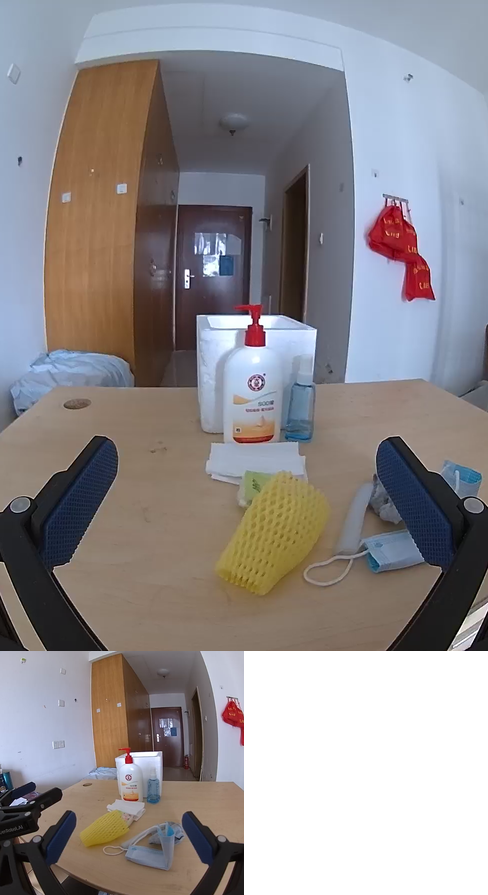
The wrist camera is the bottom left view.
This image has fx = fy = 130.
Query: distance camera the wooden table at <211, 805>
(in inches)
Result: 13.7 in
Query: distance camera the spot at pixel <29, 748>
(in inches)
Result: 38.6 in
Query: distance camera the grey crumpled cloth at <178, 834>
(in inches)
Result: 9.0 in
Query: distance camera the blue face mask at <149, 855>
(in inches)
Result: 8.2 in
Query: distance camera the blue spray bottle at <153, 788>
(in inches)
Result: 16.8 in
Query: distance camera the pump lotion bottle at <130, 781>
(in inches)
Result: 16.7 in
